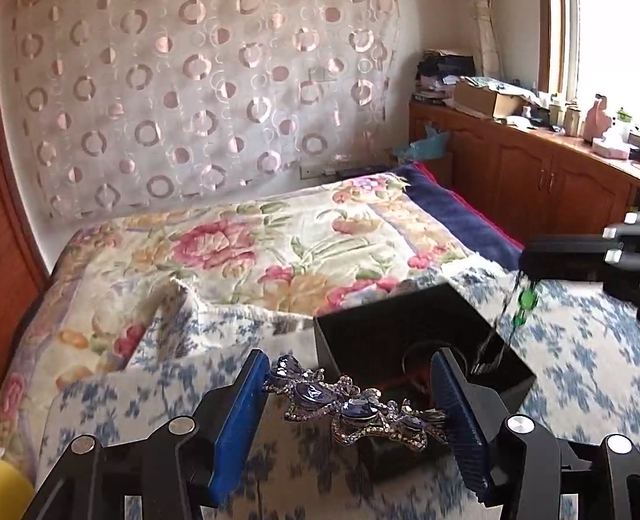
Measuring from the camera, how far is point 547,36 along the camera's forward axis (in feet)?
4.36

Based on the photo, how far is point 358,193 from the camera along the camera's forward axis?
52.94 inches

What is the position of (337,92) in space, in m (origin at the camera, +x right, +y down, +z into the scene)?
(0.085, -0.980, 1.912)

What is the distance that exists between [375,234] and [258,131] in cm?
118.3

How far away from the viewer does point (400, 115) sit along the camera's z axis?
209.9cm

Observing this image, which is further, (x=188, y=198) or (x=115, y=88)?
(x=188, y=198)

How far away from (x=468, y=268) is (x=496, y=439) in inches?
34.34

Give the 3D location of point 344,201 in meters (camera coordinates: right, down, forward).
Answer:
(0.089, -0.213, 1.289)

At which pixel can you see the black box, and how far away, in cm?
[393, 330], 30.1 cm

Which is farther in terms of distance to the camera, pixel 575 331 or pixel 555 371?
pixel 575 331

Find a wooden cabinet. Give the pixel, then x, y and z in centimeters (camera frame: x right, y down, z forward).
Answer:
(554, 175), at (97.9, -36.7, 123.0)

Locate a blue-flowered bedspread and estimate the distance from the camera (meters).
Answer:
(612, 365), 0.254 meters

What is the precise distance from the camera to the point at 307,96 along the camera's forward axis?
74.35 inches

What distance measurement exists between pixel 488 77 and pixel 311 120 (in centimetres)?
108.9

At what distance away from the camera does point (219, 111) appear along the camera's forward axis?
5.841 ft

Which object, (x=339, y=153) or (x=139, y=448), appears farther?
(x=339, y=153)

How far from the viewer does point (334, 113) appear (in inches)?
77.66

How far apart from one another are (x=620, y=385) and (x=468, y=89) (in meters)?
1.78

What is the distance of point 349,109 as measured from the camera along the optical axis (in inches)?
77.97

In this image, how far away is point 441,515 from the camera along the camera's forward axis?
0.18m
